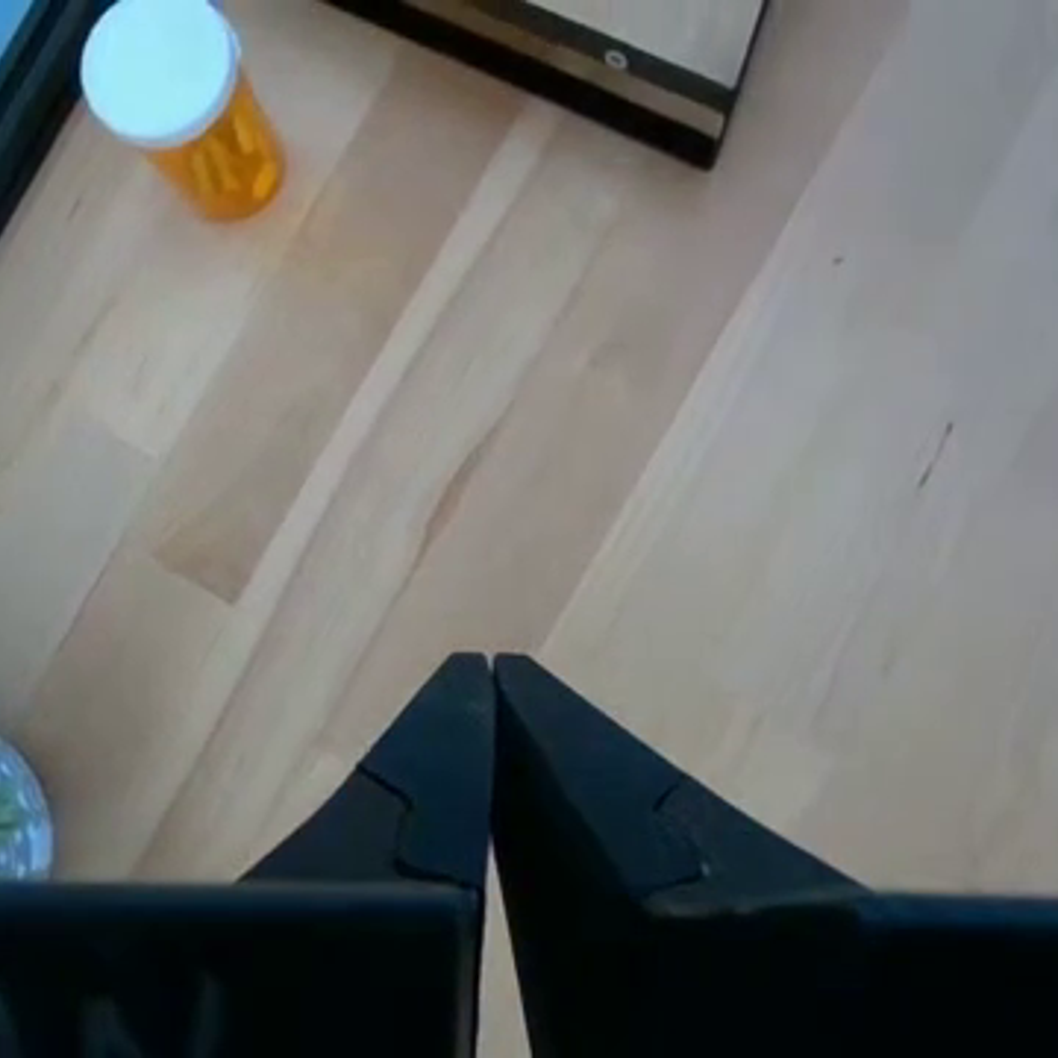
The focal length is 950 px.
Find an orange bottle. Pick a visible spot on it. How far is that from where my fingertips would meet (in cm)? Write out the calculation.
Where the fingertips would meet: pixel (489, 703), depth: about 11.0 cm
Orange bottle: pixel (168, 92), depth: about 26.6 cm
Forward = object depth - fingertip depth = 26.6 - 11.0 = 15.6 cm
Right of the fingertips: about -7.5 cm
Down from the fingertips: about -14.4 cm
Distance = sqrt(forward^2 + right^2 + down^2) = sqrt(15.6^2 + (-7.5)^2 + (-14.4)^2) = 22.5 cm
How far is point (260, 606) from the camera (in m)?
0.317
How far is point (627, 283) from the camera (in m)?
0.307
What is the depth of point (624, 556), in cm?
30.0
